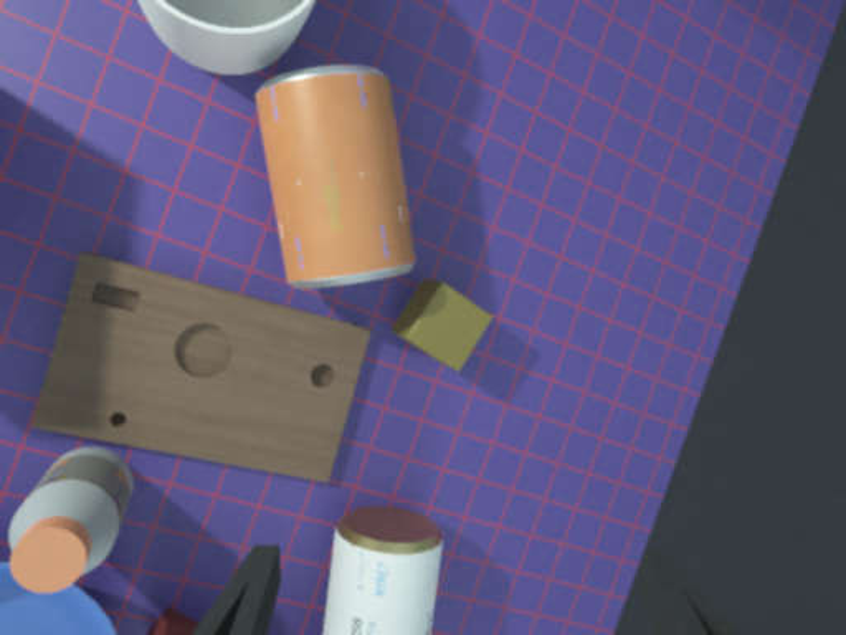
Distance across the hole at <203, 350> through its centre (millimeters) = 32
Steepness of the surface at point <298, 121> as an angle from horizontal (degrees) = 35
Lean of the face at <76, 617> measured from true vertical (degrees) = 50
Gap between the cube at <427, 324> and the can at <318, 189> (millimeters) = 21
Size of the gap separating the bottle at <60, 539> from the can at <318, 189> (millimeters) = 140
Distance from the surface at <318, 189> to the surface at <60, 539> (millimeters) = 201
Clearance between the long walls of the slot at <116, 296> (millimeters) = 12
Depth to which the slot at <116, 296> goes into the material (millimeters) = 7
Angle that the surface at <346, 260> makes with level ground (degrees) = 14
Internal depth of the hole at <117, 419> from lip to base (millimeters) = 8
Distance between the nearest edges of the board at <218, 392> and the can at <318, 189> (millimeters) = 18
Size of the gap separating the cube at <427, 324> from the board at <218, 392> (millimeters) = 14
